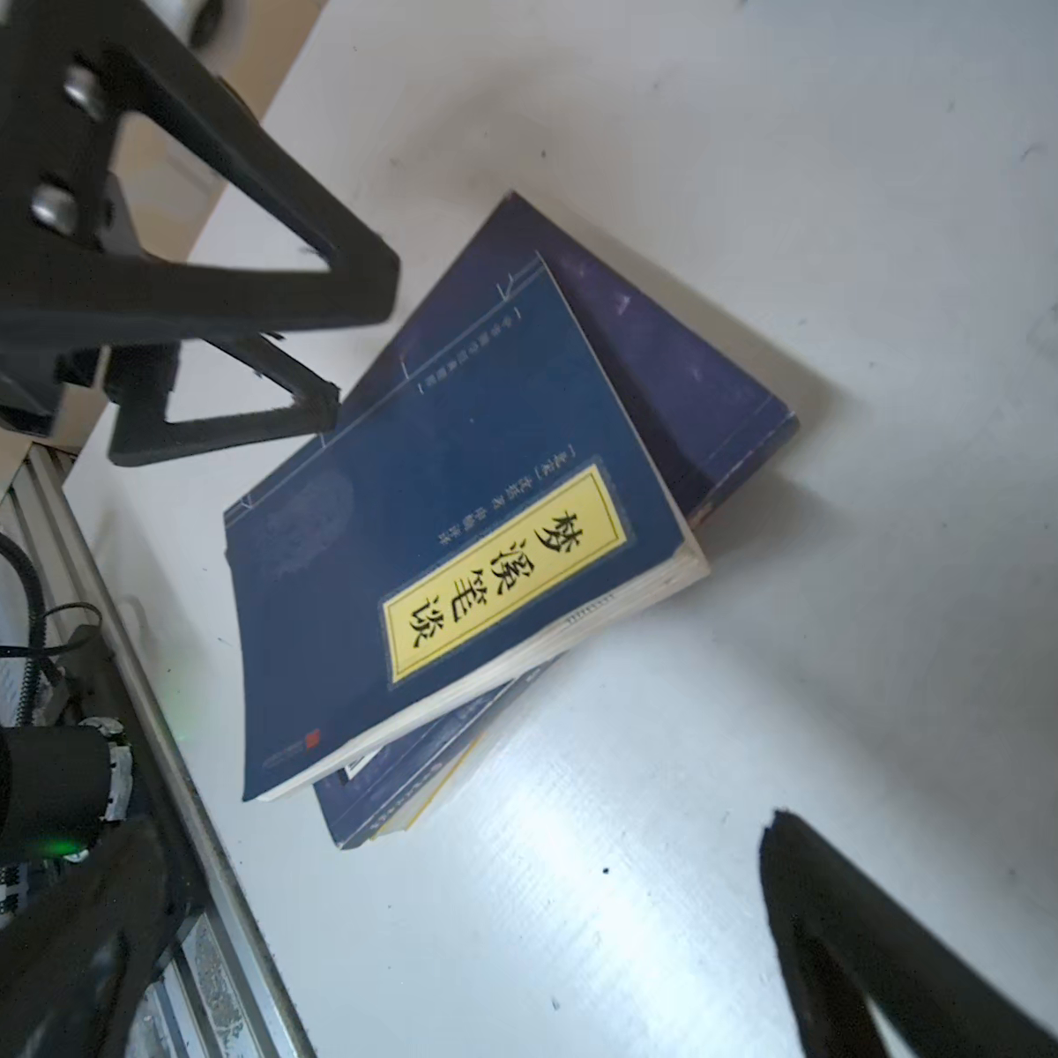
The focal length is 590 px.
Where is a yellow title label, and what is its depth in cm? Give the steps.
Pixel: (440, 588)
Endpoints: (390, 651), (612, 501)
Size in pixels = sqrt((612 - 390)^2 + (651 - 501)^2) = 268 px
Actual size ≈ 9.0 cm
Distance = focal length * actual size / size in pixels = 590 * 9.0 / 268 = 19.8 cm
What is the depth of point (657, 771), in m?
0.196
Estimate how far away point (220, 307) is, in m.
0.122
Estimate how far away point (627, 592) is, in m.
0.164
